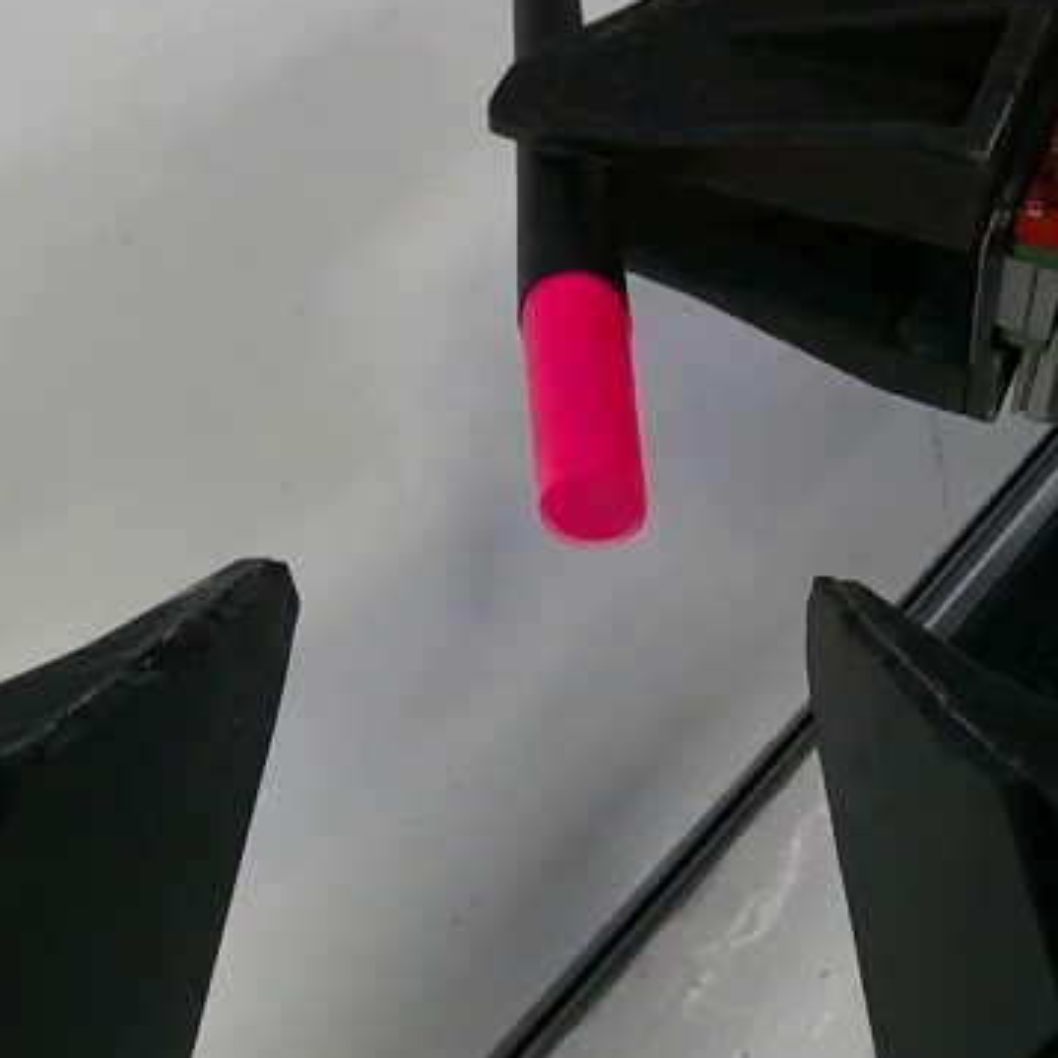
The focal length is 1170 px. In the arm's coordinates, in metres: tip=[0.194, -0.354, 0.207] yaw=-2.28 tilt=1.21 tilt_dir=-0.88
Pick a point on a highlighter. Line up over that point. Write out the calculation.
Highlighter: pixel (583, 415)
Going straight down, the gripper lands at: (287, 715)
Gap right in the picture ≈ 0.007 m
Gap up in the picture ≈ 0.026 m
Picture right, in the arm's axes = (cos(yaw), sin(yaw)) = (cos(-2.28), sin(-2.28)) = (-0.651, -0.759)
Picture up, in the arm's axes = (-sin(yaw), cos(yaw)) = (0.759, -0.651)
Move = gap right × picture right + gap up × picture up = 0.007 × (-0.651, -0.759) + 0.026 × (0.759, -0.651) = (0.015, -0.022) m
Goal = tip + move = (0.194, -0.354) + (0.015, -0.022) = (0.209, -0.376) m
Length of the move = √(0.015² + (-0.022)²) = 0.027 m
Already lined up (within 0.02 m)? 0.027 ≥ 0.02, so no
